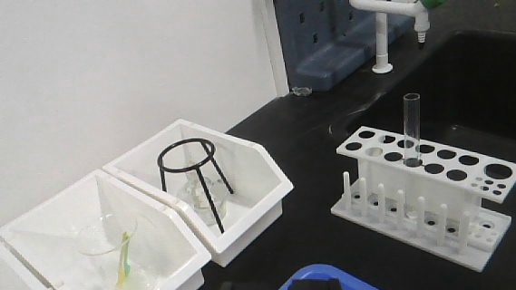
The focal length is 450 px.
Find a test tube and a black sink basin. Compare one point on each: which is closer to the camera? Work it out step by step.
Test tube: at (412, 154), depth ≈ 57.9 cm
Black sink basin: at (501, 92), depth ≈ 101.9 cm
Compare the depths: 57.9 < 101.9
Closer: test tube
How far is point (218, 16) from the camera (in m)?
0.805
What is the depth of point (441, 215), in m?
0.560
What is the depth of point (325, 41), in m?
1.008
